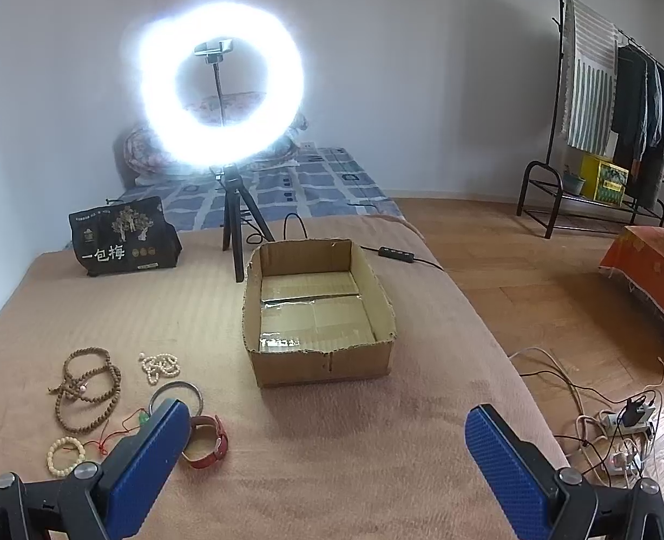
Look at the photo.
Can you measure the black printed bag at 125,237 to the red-strap watch at 206,441? Measure in cm. 46.2 cm
At what distance from the camera does the empty cardboard box at 320,310 appear? Measure in cm. 48.8 cm
Determine whether the red-strap watch at 206,441 is positioned farther from the camera than the black printed bag at 125,237. Answer yes or no. no
Not the pixel distance, the real one: how far is the surface at 232,341 from the empty cardboard box at 320,310? Measure in cm. 13.5 cm
Say whether the surface at 73,332 is located less than 30 cm from the camera that shot this. Answer yes or no. no
